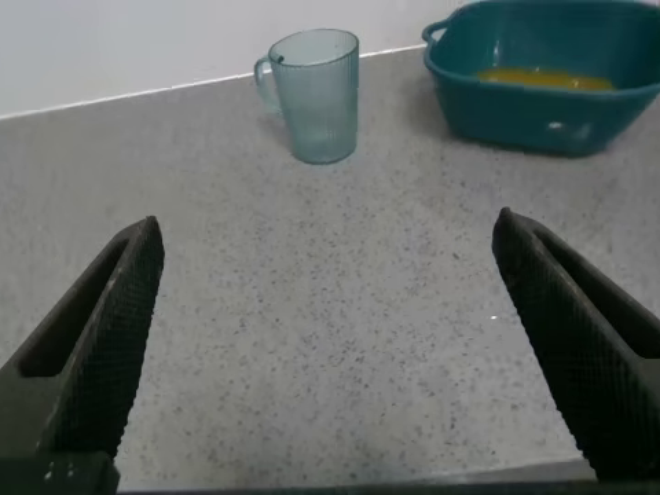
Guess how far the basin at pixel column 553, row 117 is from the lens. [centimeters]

38.4 centimeters

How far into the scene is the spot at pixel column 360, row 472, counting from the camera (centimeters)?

24.9 centimeters

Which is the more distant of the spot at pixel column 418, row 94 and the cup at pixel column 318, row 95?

the spot at pixel column 418, row 94

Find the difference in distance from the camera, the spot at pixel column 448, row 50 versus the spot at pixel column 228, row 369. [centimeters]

17.6 centimeters

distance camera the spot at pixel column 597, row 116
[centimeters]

37.1 centimeters

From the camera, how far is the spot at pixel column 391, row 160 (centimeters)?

45.4 centimeters

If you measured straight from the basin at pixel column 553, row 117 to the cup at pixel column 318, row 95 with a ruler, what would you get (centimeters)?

20.0 centimeters

